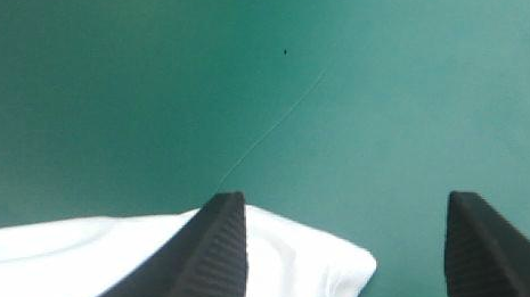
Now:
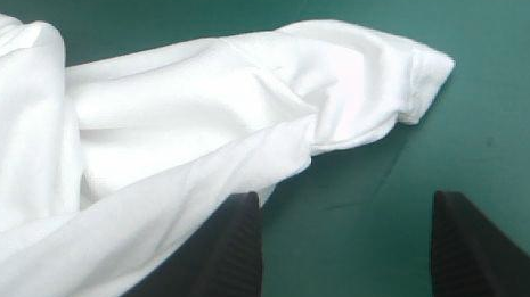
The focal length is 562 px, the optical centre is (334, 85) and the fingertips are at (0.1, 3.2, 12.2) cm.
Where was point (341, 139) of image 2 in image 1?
out of view
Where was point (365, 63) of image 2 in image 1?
[280, 265]
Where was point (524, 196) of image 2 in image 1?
out of view
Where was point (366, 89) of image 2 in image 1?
out of view
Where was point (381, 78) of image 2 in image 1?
[294, 290]
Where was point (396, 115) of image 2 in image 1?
out of view
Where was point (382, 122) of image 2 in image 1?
out of view
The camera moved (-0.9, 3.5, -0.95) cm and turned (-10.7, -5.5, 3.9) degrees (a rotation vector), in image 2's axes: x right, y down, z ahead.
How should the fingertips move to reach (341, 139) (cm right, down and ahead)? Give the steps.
Match in image 1: out of view, so can't triangulate
Depth ≈ 21.6 cm
Right of the camera = (x - centre x) × depth / focal length = (341 - 334) × 21.6 / 562 = 0.3 cm
Down from the camera = (y - centre y) × depth / focal length = (139 - 85) × 21.6 / 562 = 2.1 cm
From the fingertips = (right, down, depth) - fingertips = (0.3, 2.1, 21.6) - (0.1, 3.2, 12.2) = (0.2, -1.1, 9.4) cm
Would the fingertips close on that exact spot? no
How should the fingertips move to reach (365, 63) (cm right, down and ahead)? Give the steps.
Match in image 1: (280, 265)
Lens distortion: small
With the camera's turn undone = (280, 265) rotated by (10.7, 5.5, -3.9) degrees = (344, 155)
Disparity in y = 155 - 63 = 92 px
Pixels from centre = 155 - 85 = 70 px
Depth = (focal length × move down - pixels from centre × move ahead) / disparity = (562 × 3.5 - 70 × (-0.95)) / 92 = (1967 - (-66.5)) / 92 = 2033.5 / 92 = 22.1 cm
Right of the camera = (x - centre x) × depth / focal length = (365 - 334) × 22.1 / 562 = 1.2 cm
Down from the camera = (y - centre y) × depth / focal length = (63 - 85) × 22.1 / 562 = -0.9 cm
From the fingertips = (right, down, depth) - fingertips = (1.2, -0.9, 22.1) - (0.1, 3.2, 12.2) = (1.1, -4.1, 9.9) cm
Would the fingertips close on that exact spot? no
